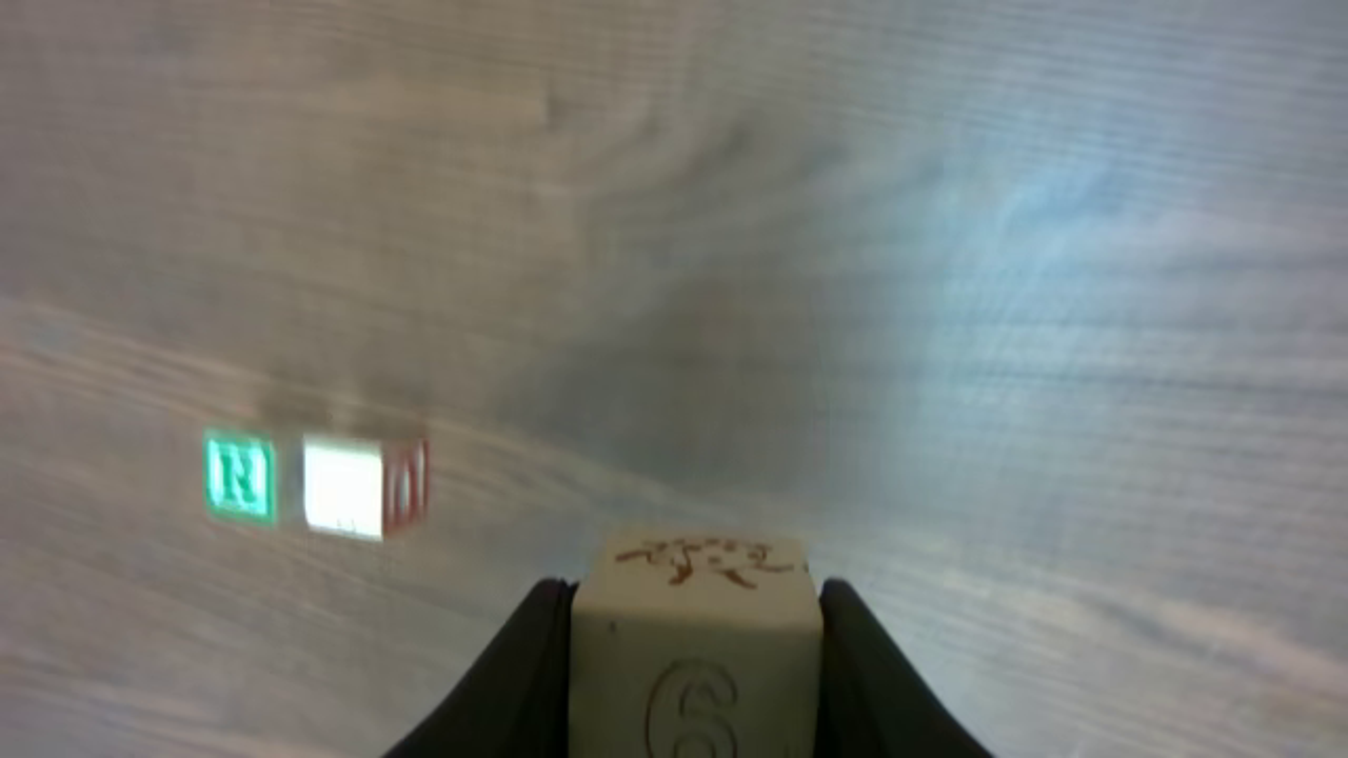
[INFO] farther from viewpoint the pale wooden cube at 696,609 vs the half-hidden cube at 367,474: half-hidden cube
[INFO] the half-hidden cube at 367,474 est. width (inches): 1.7
